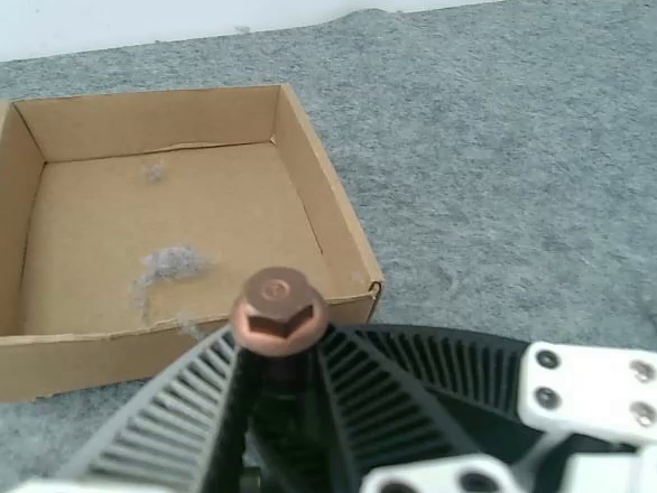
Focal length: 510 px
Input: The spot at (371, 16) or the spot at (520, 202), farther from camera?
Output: the spot at (371, 16)
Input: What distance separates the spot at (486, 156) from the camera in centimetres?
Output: 27.0 centimeters
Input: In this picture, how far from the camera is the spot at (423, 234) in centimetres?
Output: 23.5 centimeters
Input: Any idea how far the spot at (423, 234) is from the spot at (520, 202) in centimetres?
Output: 5.5 centimeters
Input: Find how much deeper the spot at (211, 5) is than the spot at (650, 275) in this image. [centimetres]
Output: 14.0 centimeters
